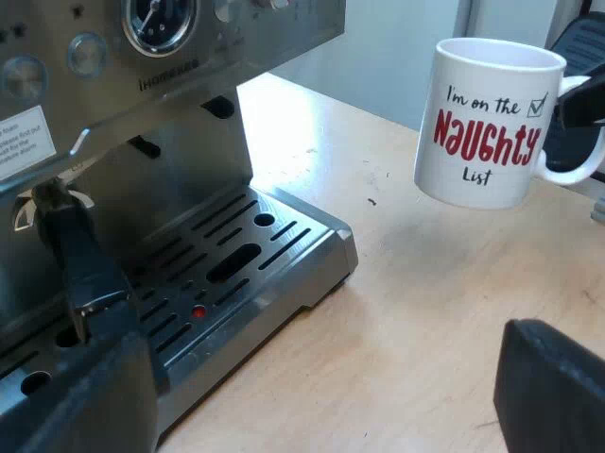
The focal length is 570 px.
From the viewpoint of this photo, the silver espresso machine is 465 millimetres away.
